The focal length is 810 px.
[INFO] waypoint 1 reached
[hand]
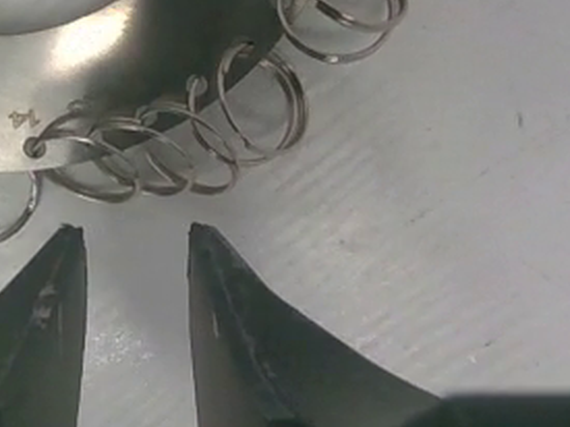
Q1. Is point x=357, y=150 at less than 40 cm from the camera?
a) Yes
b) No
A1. a)

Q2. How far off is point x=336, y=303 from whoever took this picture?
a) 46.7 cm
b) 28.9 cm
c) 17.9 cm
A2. c)

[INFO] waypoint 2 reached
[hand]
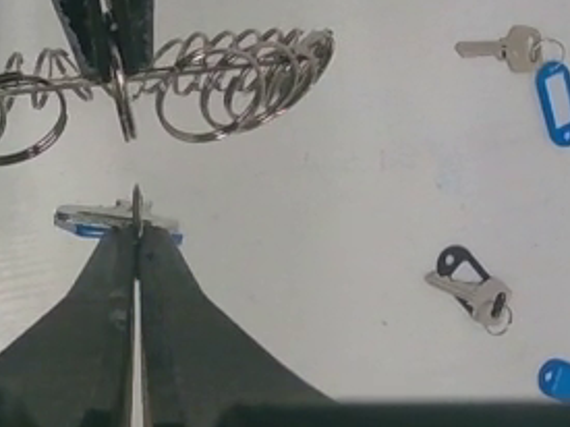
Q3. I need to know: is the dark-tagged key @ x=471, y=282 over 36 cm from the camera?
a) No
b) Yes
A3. b)

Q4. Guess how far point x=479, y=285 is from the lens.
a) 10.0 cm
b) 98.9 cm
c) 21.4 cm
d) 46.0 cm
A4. d)

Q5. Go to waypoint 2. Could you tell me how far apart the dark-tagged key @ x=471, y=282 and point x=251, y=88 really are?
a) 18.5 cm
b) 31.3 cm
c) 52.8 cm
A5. b)

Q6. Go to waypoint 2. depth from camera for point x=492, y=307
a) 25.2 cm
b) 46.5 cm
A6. b)

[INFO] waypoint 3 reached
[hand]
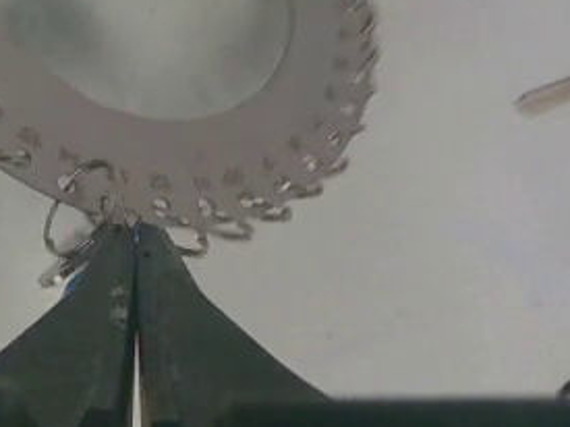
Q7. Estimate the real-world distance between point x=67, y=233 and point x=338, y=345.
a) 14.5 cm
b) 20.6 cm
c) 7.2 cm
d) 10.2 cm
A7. d)

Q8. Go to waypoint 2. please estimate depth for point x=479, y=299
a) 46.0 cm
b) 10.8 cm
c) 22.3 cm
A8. a)

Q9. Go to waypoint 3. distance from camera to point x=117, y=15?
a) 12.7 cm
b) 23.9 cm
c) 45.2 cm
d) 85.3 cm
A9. b)

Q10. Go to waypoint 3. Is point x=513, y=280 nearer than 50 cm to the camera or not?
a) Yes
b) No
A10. a)

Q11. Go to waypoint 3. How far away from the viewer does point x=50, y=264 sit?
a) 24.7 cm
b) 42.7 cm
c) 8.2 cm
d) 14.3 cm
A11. a)

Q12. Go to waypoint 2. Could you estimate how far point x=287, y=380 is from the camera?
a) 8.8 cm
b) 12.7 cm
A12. a)

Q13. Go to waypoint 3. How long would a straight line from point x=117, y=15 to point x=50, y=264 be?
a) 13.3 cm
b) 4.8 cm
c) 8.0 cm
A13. c)

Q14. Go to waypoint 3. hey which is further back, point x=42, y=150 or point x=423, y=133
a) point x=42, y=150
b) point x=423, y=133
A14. b)

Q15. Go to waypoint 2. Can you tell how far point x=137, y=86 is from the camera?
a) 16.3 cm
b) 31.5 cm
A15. a)

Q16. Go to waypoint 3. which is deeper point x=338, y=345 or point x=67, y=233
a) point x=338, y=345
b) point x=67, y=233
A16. a)

